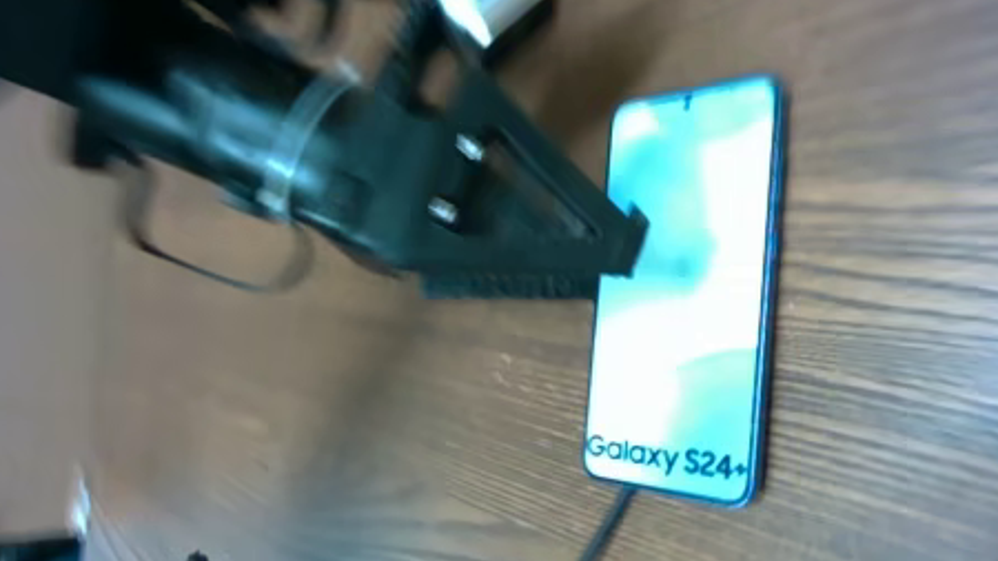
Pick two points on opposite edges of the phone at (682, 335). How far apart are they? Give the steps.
Real size ≈ 15.7 cm
Edge pixels: (671, 491), (700, 89)
Apparent size = √((700 − 671)² + (491 − 89)²) = 403 px
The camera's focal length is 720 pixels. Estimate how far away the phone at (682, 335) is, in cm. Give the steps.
Depth = focal length × real size / apparent size = 720 × 15.7 / 403 = 28.0 cm
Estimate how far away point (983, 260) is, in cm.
21.8
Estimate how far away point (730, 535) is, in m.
0.270
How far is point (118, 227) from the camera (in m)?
0.849
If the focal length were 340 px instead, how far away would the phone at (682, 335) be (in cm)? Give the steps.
Depth = focal length × real size / apparent size = 340 × 15.7 / 403 = 13.2 cm
